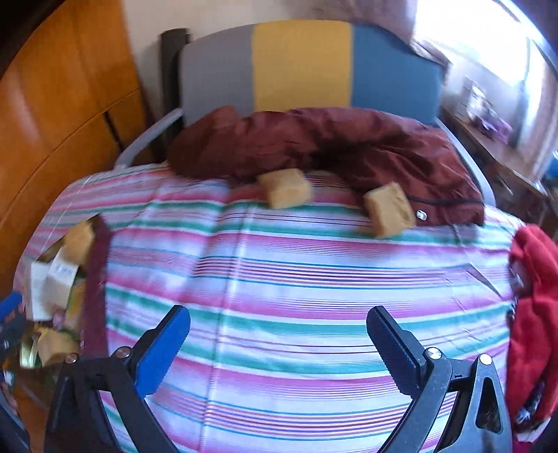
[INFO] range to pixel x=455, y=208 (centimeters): 26.7
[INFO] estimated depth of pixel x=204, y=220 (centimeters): 32.5
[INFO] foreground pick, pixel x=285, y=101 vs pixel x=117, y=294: pixel x=117, y=294
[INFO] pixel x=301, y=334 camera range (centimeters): 21.8
